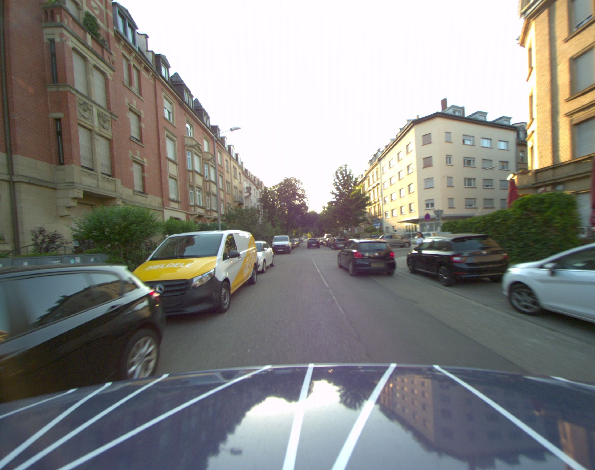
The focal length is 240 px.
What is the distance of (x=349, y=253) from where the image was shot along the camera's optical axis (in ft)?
31.1

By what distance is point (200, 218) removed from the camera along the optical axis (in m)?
27.4

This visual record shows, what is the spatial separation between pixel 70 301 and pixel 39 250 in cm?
1018

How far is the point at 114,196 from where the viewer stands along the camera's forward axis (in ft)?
46.4

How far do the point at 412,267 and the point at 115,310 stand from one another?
8846 millimetres

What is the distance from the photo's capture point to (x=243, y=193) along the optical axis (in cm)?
4745

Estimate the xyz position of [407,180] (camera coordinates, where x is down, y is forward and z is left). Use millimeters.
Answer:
(-8047, 35292, -16378)

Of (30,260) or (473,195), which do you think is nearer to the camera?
(30,260)

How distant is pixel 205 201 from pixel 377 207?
35.2 metres

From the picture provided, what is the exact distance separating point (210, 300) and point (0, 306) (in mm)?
3072

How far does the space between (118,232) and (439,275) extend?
31.2 ft

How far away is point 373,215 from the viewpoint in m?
54.0

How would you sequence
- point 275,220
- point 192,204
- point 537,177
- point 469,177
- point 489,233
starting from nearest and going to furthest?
point 489,233 < point 537,177 < point 192,204 < point 469,177 < point 275,220

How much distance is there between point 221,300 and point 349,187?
26465 mm

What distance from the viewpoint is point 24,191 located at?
10.6 m

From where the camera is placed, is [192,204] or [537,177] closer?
[537,177]

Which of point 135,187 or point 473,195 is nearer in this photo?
point 135,187

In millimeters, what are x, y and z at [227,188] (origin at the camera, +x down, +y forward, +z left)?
(-7082, 38698, 10666)

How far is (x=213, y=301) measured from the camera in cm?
484

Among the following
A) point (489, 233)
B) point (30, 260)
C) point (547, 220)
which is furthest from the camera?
point (489, 233)

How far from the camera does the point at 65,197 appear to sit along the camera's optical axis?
11.8 m

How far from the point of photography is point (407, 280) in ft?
28.7

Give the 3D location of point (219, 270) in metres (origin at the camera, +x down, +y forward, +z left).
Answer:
(0.80, 5.43, 1.69)
